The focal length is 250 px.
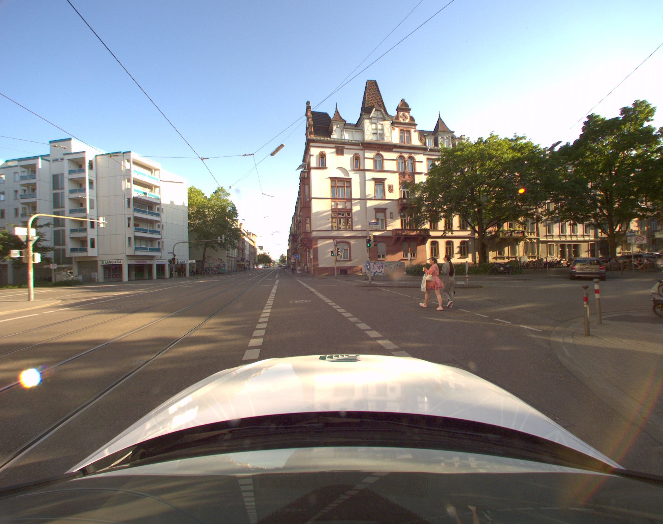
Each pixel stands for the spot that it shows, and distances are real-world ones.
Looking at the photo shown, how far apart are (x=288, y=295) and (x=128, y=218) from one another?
3738 cm

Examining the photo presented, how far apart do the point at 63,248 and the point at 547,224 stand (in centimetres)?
7363

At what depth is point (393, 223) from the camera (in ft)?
109

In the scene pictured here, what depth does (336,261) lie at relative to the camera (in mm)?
31453

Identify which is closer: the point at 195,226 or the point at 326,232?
the point at 326,232

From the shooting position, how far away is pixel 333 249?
31386 mm

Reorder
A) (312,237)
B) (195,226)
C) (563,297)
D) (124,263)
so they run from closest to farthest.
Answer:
(563,297) → (312,237) → (124,263) → (195,226)

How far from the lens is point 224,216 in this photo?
54273 mm

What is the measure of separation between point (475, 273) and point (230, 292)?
21.8 metres

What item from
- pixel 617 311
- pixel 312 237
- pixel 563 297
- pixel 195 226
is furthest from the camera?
pixel 195 226

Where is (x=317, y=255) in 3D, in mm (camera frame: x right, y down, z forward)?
(-2279, -629, 30889)

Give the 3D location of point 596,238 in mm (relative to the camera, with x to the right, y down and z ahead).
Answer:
(42820, -3544, 40814)

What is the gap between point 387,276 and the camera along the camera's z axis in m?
26.9

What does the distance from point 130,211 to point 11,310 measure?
3056 cm

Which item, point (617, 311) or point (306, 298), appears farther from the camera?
point (306, 298)

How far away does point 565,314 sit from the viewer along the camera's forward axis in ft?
22.7

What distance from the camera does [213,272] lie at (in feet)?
172

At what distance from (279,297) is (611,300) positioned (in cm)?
1283

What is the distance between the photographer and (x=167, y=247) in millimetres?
42330

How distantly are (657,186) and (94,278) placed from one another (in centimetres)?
7026

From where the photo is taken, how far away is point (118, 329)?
631cm

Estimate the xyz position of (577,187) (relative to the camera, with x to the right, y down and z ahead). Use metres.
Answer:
(21.45, -6.41, 22.02)
